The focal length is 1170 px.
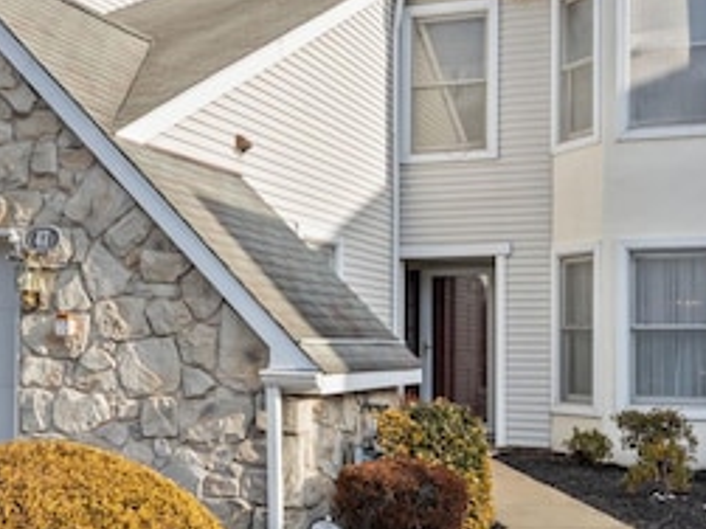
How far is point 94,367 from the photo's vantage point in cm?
821

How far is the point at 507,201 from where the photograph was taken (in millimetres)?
13924

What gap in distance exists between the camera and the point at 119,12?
1581 cm

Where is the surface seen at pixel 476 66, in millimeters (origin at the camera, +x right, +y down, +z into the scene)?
(1464, -2380, 14165)

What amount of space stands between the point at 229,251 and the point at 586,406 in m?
6.30

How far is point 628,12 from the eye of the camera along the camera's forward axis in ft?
41.9

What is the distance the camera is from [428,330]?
15022mm

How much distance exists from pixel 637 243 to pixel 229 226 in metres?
5.56

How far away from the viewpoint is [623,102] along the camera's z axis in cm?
1281

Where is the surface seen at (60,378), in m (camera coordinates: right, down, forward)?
(-2.12, 0.83, 8.31)

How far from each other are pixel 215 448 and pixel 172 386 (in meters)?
0.52

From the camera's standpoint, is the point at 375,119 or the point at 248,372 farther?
the point at 375,119

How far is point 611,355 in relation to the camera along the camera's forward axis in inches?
504

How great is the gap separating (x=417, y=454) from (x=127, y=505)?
2.65 metres

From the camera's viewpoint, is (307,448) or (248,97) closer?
(307,448)

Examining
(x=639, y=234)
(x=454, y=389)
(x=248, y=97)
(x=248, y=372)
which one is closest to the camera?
(x=248, y=372)

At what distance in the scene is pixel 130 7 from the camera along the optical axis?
1627 cm

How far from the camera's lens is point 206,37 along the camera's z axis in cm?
1178

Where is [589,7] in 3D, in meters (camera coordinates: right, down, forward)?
(2.61, -2.87, 13.27)

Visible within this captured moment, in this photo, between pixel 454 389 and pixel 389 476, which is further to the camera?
pixel 454 389

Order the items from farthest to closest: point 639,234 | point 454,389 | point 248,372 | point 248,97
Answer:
point 454,389
point 639,234
point 248,97
point 248,372

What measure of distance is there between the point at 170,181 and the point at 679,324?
6486mm

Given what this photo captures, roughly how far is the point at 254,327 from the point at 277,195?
12.0 feet
